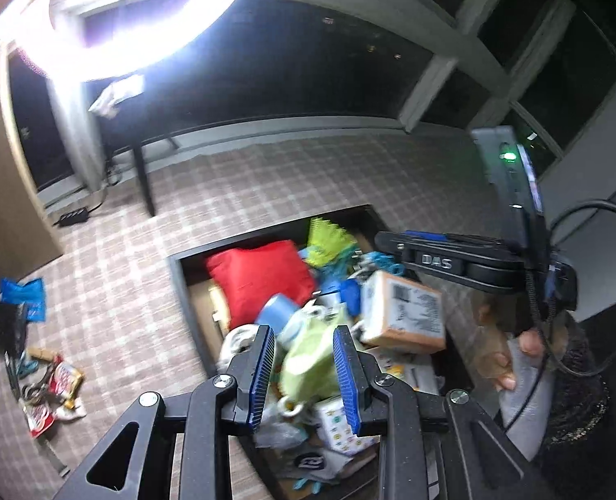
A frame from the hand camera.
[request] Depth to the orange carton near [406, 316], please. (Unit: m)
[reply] 0.265 metres.
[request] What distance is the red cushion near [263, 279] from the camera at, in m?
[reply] 0.282 metres.
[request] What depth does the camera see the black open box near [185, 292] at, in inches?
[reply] 9.8 inches.
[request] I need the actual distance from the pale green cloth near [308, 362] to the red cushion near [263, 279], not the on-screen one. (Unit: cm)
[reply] 10.6 centimetres.
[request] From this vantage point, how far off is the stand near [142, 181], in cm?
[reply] 29.5 centimetres.
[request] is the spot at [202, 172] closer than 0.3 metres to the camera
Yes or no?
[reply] No.
